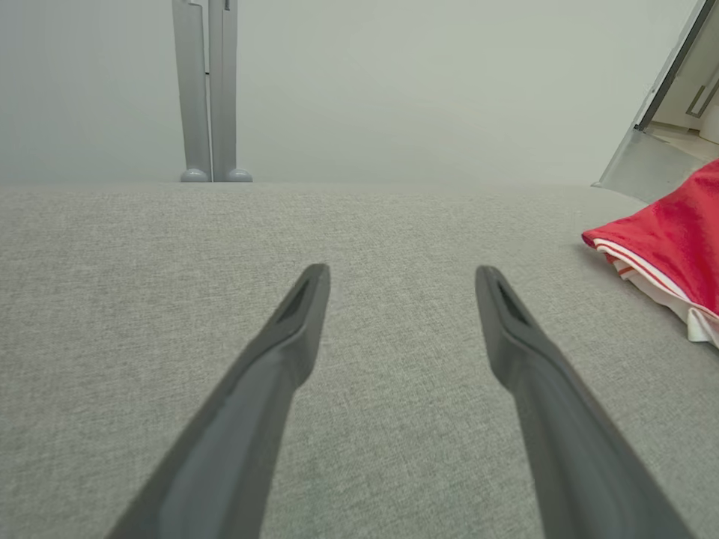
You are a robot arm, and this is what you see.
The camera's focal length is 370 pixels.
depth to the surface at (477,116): 69.9 cm.
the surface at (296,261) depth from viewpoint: 23.3 cm.
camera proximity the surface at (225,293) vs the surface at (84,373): The surface at (84,373).
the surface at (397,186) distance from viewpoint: 37.6 cm.
